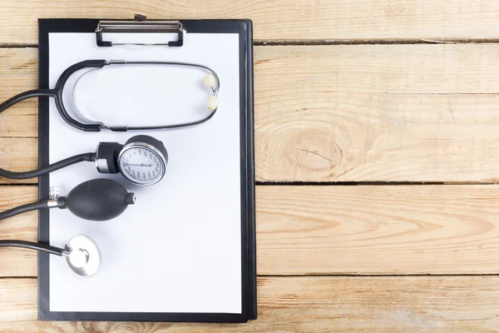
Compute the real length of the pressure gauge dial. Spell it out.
Three inches
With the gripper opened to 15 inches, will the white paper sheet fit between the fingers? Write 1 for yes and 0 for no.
1
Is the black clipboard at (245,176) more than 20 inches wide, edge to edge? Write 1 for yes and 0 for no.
0
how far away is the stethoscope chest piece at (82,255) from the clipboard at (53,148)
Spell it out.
Five inches
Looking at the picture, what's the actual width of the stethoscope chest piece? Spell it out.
Two inches
